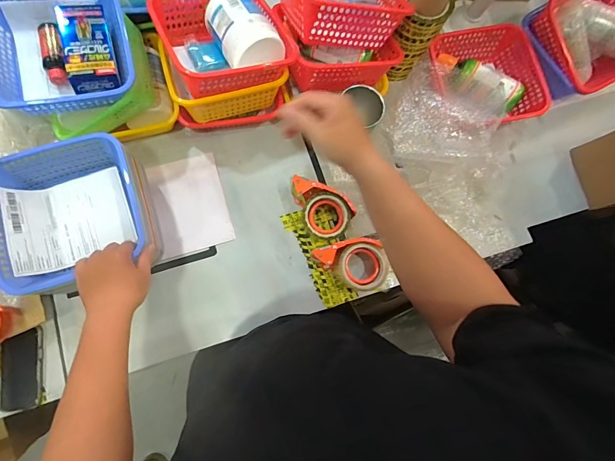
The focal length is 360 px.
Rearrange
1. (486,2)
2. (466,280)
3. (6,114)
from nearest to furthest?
(466,280) → (6,114) → (486,2)

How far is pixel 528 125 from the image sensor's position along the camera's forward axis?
893mm

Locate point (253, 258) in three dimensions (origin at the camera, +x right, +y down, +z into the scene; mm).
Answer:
(-119, 59, 750)

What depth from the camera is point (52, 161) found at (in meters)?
0.57

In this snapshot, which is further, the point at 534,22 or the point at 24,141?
the point at 534,22

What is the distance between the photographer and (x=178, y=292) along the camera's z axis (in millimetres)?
709

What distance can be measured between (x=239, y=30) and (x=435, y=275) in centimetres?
50.4

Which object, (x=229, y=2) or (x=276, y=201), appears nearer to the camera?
(x=229, y=2)

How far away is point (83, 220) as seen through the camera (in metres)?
0.59

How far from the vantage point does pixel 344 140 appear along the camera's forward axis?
0.43m

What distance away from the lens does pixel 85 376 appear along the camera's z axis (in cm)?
37.2

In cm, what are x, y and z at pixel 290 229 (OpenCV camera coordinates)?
(-4.2, -0.4, 77.3)

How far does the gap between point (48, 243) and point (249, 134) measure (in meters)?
0.45

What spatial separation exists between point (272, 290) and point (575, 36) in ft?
2.73

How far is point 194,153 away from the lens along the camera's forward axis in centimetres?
77.5

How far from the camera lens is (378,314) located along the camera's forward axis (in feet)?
3.66

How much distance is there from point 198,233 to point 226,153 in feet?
0.62

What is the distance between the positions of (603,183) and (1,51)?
116.7cm

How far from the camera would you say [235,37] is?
0.60 metres

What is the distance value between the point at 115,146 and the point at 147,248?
0.18 m

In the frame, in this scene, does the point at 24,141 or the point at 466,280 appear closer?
the point at 466,280

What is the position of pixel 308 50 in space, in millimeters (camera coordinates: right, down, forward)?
(-1, -385, 746)

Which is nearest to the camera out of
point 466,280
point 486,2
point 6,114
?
point 466,280
